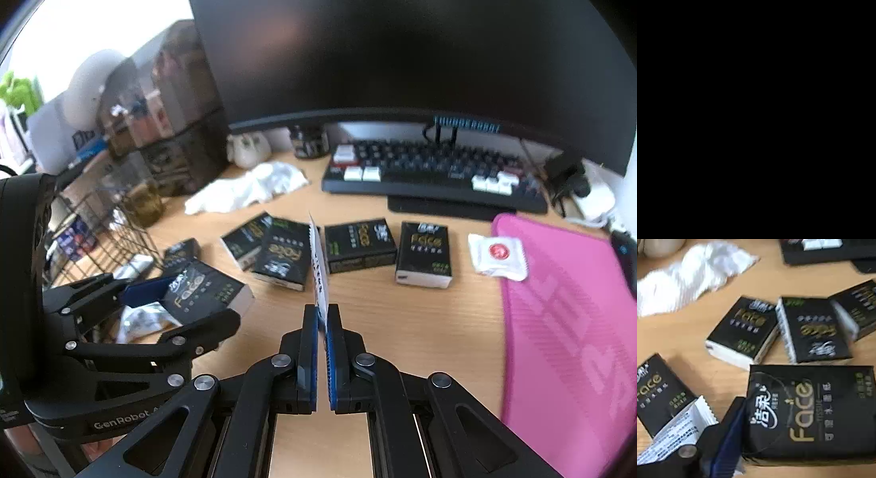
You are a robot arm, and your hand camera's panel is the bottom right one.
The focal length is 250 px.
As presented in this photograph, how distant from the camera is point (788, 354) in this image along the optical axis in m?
0.186

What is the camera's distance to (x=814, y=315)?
0.644 feet

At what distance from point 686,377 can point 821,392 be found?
0.139m

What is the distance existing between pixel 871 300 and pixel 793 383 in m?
0.146

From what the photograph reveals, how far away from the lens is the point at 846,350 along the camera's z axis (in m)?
0.187

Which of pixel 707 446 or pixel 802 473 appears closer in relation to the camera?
pixel 707 446

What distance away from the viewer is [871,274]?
0.267m

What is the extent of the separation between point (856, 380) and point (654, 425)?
5.56 inches

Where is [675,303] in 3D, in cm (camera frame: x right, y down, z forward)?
(-9.0, -5.7, 26.2)

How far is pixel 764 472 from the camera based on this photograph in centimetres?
16.2

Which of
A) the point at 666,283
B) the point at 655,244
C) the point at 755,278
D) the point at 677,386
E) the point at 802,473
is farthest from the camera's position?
the point at 655,244

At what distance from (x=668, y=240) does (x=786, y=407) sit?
31.9 cm

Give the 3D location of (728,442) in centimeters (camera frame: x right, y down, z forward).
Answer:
(-1.2, 3.2, 9.2)

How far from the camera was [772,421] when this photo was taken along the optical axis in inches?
4.21

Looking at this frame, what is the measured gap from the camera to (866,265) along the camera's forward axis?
0.897ft

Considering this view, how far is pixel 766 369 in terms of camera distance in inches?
4.74

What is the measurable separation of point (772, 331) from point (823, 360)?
5.1 centimetres

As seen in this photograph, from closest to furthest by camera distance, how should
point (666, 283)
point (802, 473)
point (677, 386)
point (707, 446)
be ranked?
point (707, 446) → point (802, 473) → point (677, 386) → point (666, 283)

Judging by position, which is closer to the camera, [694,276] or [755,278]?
[694,276]

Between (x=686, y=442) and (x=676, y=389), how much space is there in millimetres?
46

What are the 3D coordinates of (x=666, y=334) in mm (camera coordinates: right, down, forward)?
(-94, -22, 248)

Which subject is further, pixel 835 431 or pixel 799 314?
pixel 799 314

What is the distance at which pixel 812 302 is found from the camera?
0.203 meters
